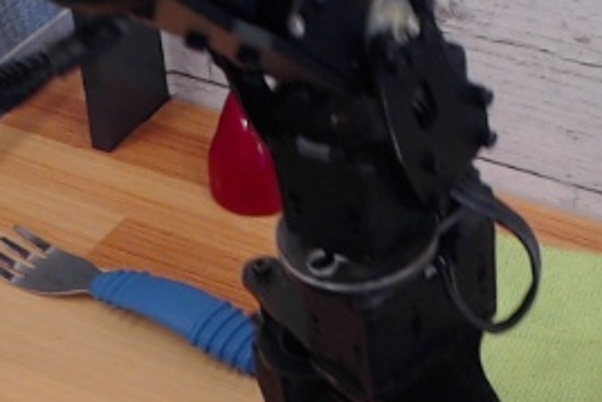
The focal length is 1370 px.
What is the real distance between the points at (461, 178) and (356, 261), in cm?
3.3
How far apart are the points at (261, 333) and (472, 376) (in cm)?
7.1
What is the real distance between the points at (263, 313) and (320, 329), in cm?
5.1
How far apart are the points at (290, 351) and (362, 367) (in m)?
0.049
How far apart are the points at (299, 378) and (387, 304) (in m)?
0.065
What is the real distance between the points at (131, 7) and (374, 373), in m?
0.152
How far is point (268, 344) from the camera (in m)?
0.394
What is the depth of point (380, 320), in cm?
33.9
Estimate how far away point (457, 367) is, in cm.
36.1
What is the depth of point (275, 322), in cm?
39.4
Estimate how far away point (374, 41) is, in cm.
27.3
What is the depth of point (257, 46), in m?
0.252
